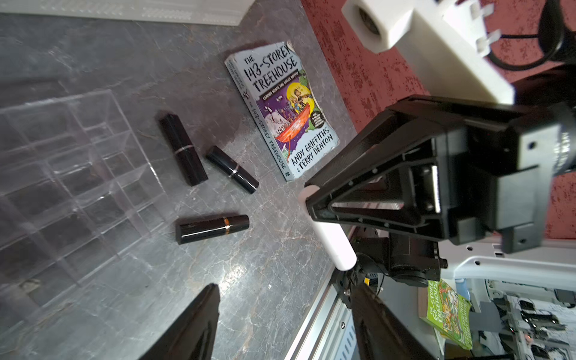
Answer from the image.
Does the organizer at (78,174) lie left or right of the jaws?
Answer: left
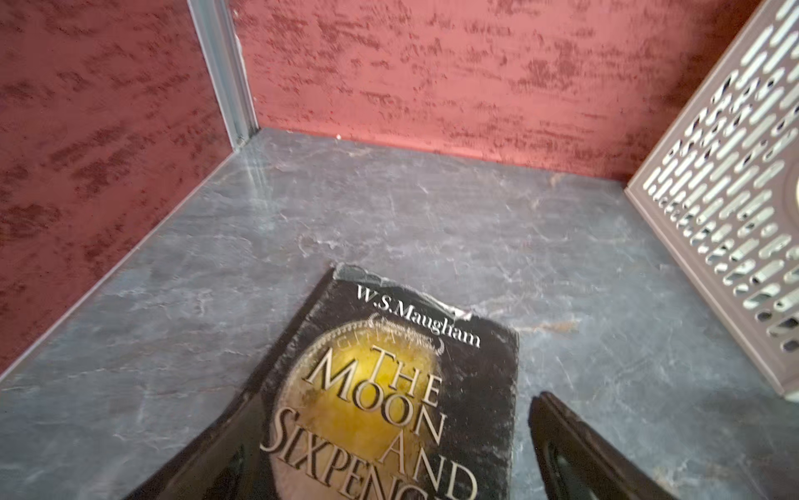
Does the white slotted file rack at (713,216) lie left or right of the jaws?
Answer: right
